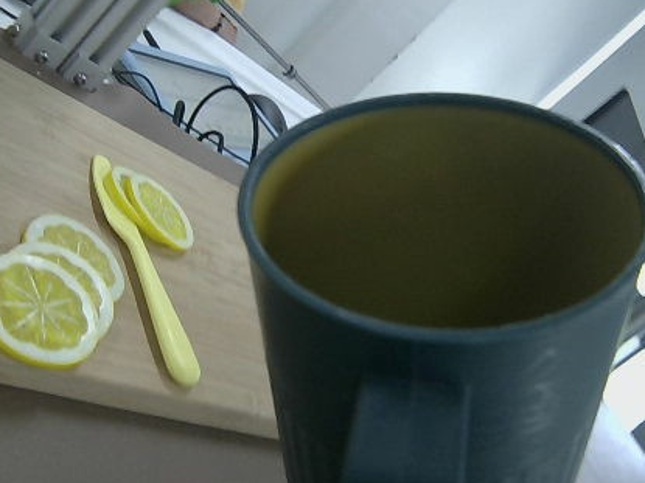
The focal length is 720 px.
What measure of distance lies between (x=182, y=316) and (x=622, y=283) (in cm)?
33.0

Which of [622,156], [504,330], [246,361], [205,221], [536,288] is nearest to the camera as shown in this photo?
[504,330]

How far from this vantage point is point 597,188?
14.9 centimetres

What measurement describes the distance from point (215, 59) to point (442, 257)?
1.157m

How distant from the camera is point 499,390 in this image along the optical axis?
117mm

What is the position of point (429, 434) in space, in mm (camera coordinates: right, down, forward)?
(16, 29, 110)

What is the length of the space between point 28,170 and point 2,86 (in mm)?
75

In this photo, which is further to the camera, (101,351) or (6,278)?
(101,351)

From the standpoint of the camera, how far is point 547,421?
12.5 centimetres

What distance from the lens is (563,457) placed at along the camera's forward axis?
0.135m

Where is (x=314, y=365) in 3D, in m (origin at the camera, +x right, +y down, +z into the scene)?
(-0.001, 0.022, 0.128)

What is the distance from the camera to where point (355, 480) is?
0.108m

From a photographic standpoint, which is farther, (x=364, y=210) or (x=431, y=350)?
(x=364, y=210)

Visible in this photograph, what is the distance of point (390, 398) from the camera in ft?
0.380

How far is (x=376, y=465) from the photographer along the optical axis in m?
0.108

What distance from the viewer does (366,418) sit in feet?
0.373

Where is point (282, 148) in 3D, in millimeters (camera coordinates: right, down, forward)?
(-9, -20, 156)

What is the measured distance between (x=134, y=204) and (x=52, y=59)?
0.155 metres

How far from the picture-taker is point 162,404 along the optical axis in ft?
1.198

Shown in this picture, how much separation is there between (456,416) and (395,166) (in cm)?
7.5

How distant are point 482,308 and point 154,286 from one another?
25.7 centimetres

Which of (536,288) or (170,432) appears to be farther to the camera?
(170,432)

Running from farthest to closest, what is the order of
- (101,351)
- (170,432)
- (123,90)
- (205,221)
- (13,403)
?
(123,90) > (205,221) > (170,432) > (101,351) > (13,403)
